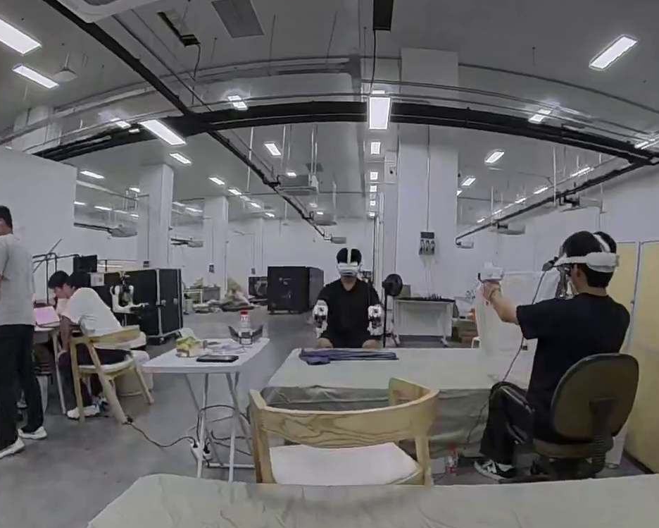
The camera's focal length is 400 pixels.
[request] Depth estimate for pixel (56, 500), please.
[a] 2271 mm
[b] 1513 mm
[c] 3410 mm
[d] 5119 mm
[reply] [b]
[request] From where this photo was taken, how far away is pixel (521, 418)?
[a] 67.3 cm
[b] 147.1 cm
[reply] [b]
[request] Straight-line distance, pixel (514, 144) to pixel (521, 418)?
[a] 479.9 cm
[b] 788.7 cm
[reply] [b]
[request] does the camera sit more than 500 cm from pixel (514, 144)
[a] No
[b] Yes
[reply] [b]
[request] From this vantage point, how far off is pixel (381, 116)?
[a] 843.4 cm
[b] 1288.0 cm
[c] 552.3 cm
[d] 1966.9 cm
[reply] [c]
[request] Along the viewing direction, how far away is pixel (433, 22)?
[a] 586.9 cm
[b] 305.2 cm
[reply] [a]
